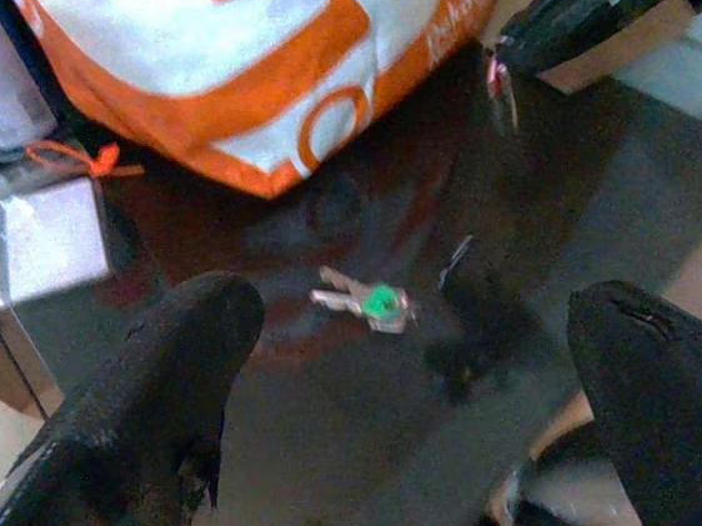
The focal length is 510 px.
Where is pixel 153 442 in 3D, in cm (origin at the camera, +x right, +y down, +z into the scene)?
(-2.5, 2.2, 6.4)

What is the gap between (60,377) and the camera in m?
0.284

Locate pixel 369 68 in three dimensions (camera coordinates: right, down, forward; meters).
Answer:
(0.012, -0.123, 0.320)

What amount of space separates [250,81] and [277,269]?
0.110 m

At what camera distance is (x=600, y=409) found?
0.086 meters

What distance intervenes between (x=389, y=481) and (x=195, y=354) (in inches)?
8.13

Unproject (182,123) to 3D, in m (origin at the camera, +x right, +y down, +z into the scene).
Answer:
(-0.093, -0.078, 0.284)

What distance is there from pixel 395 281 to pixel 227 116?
135mm

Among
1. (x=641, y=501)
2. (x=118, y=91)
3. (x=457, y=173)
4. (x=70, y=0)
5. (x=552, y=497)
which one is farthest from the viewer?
(x=552, y=497)

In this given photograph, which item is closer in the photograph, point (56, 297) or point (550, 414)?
point (550, 414)

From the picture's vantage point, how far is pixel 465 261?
1.027ft

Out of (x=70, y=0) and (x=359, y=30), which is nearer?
(x=70, y=0)

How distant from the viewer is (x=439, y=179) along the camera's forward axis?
349 millimetres

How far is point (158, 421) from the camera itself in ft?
0.211

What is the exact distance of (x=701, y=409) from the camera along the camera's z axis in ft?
0.214

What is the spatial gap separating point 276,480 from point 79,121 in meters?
0.295

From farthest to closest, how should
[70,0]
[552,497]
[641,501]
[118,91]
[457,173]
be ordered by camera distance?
[552,497]
[457,173]
[118,91]
[70,0]
[641,501]

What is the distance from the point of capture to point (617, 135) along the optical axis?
366mm

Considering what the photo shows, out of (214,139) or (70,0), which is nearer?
(70,0)

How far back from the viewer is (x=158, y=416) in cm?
6.4

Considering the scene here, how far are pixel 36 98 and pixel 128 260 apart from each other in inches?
5.30

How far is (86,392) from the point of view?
6.3cm

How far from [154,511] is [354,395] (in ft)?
0.704
